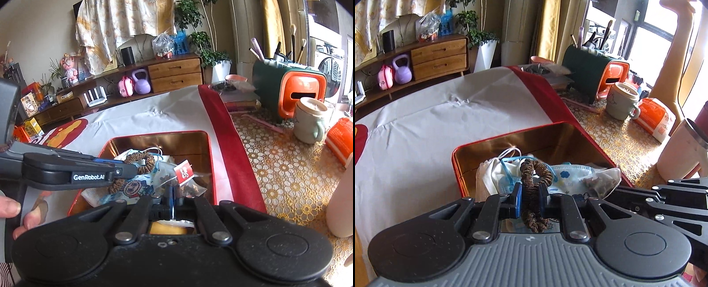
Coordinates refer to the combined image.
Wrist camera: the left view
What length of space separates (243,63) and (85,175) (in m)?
1.697

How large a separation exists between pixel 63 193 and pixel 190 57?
1.525 meters

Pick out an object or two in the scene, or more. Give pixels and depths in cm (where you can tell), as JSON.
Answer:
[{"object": "mug", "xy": [309, 120], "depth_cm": 24.1}, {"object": "box", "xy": [205, 141]}, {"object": "wooden sideboard", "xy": [174, 74], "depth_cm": 146.1}, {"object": "green-orange holder", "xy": [291, 87], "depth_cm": 28.0}, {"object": "clear tea bag", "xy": [187, 185]}, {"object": "red tag", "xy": [183, 172]}]

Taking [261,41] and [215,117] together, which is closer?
[215,117]

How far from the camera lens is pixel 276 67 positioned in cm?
27.9

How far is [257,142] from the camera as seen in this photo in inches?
12.27

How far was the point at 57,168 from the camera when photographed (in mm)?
90

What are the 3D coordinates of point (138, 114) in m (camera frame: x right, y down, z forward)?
(-0.106, -0.108, 0.483)

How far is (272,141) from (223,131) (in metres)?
0.110

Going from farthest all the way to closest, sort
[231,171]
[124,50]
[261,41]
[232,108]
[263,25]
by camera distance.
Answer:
1. [124,50]
2. [261,41]
3. [263,25]
4. [232,108]
5. [231,171]

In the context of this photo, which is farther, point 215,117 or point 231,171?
point 215,117

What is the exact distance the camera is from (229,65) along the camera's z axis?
143.8 centimetres

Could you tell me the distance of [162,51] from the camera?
140.9cm

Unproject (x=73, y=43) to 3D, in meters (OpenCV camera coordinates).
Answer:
(-1.207, -1.292, 1.385)

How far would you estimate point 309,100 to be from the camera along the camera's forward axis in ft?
0.862

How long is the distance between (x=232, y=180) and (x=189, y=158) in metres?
0.088

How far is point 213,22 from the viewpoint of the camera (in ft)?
4.026

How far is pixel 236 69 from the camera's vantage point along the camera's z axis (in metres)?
1.486
